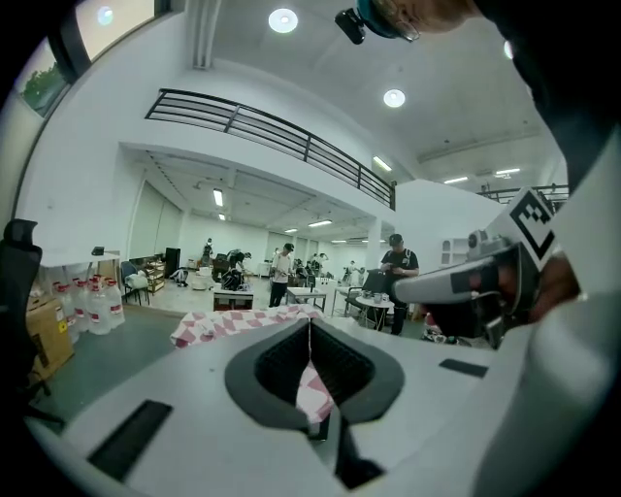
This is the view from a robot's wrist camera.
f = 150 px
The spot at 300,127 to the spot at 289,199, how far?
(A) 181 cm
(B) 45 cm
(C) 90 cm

A

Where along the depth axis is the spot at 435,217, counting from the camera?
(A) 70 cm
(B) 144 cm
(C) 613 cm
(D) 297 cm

D

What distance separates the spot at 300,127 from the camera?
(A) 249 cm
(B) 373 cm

A

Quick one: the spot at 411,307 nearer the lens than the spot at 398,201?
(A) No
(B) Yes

B

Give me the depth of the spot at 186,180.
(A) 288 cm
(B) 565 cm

A

